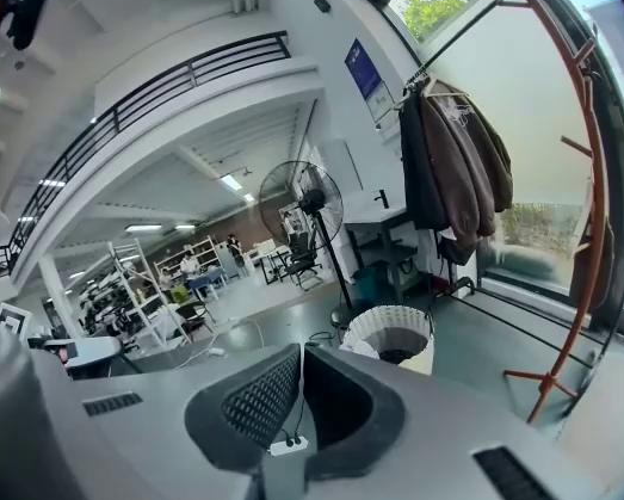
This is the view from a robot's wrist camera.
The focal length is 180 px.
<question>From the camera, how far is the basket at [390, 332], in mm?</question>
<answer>877 millimeters.</answer>
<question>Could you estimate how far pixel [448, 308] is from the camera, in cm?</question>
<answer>113.4 centimeters.</answer>
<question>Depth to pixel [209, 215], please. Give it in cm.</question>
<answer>485.9 centimeters.</answer>
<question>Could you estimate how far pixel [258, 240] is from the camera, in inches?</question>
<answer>214.7 inches.</answer>
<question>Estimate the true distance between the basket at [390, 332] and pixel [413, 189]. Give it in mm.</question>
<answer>759 millimeters.</answer>
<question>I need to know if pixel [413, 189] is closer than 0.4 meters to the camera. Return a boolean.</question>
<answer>False</answer>
